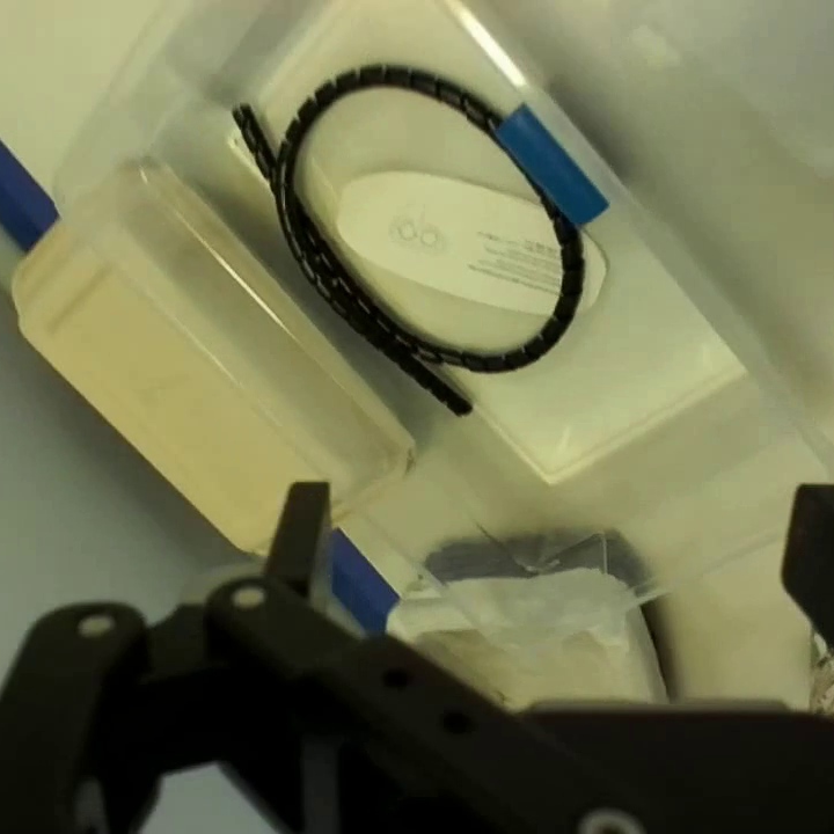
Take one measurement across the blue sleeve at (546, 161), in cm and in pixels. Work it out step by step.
Actual size ≈ 6.3 cm
Edges: (507, 116), (594, 217)
Apparent size = √((594 − 507)² + (217 − 116)²) = 133 px
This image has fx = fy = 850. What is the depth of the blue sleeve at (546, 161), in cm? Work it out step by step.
Distance = focal length × actual size / apparent size = 850 × 6.3 / 133 = 40.3 cm
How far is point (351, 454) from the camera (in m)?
0.47
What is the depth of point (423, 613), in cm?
51.7
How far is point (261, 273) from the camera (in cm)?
47.2
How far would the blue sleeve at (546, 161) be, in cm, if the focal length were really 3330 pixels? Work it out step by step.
Distance = focal length × actual size / apparent size = 3330 × 6.3 / 133 = 157.7 cm
